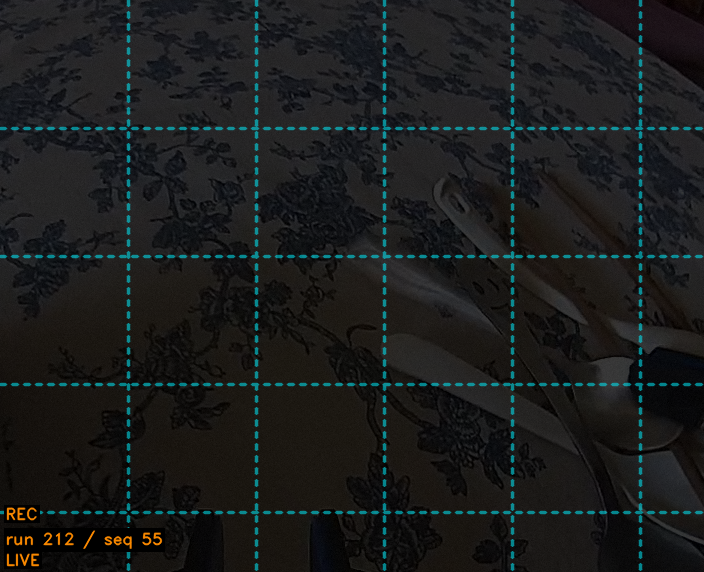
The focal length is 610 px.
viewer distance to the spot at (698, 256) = 290 millimeters
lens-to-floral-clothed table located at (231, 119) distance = 318 millimeters
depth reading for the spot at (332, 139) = 312 millimeters
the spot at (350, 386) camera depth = 203 millimeters
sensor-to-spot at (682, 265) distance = 282 millimeters
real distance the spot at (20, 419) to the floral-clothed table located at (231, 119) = 200 millimeters
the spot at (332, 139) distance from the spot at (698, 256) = 203 millimeters
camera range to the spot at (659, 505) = 172 millimeters
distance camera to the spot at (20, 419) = 176 millimeters
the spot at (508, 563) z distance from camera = 164 millimeters
